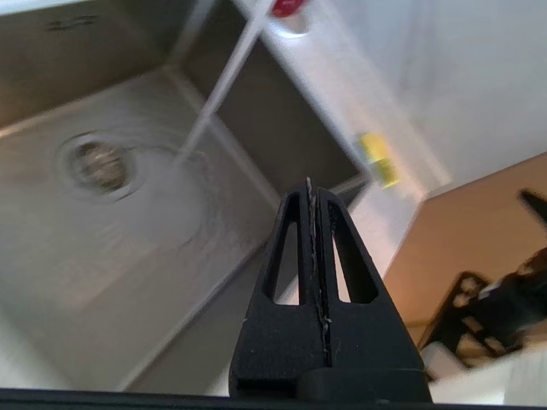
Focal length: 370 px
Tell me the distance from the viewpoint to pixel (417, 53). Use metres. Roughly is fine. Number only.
0.60
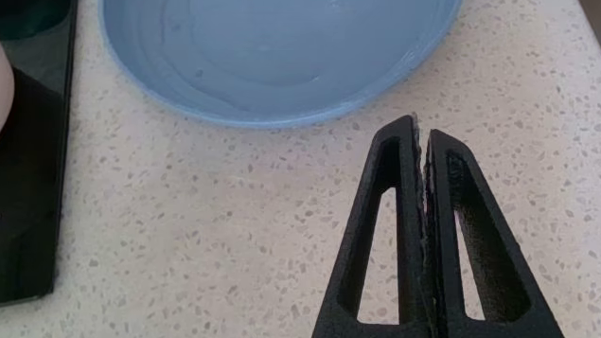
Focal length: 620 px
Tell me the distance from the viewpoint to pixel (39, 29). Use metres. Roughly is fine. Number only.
0.37
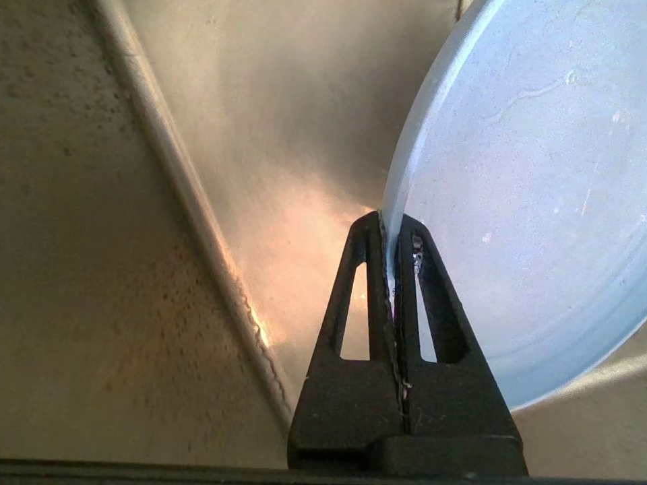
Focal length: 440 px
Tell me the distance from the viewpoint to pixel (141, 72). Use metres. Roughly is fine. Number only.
0.23
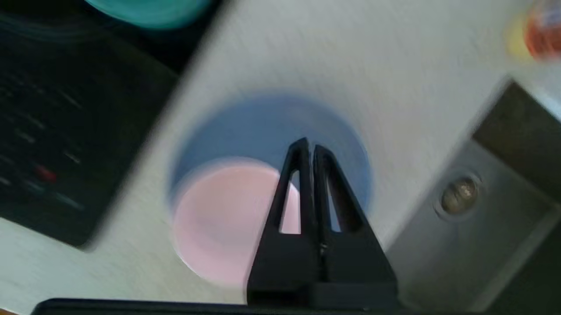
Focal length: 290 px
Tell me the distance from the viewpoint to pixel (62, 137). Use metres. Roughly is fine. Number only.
0.24
